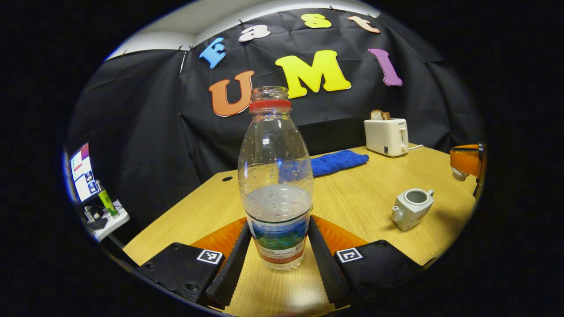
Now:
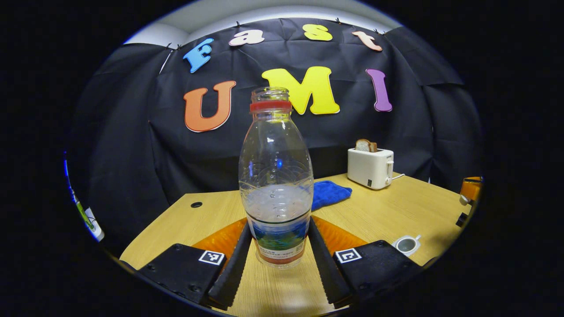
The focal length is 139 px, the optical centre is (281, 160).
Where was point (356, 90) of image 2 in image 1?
[364, 68]
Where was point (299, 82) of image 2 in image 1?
[310, 65]
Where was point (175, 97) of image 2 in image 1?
[201, 90]
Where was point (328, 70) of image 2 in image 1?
[334, 53]
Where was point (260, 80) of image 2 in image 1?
[274, 67]
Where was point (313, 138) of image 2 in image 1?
[329, 112]
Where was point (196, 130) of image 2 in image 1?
[224, 115]
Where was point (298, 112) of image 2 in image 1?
[313, 91]
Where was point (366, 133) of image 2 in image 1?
[380, 105]
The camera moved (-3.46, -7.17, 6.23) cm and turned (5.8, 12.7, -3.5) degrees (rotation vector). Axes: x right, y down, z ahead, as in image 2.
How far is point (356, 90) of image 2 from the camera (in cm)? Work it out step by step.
In image 1: (364, 68)
Lens distortion: too large to triangulate
Depth ≈ 54.9 cm
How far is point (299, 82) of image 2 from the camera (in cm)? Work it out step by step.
In image 1: (310, 65)
Lens distortion: too large to triangulate
Depth ≈ 55.6 cm
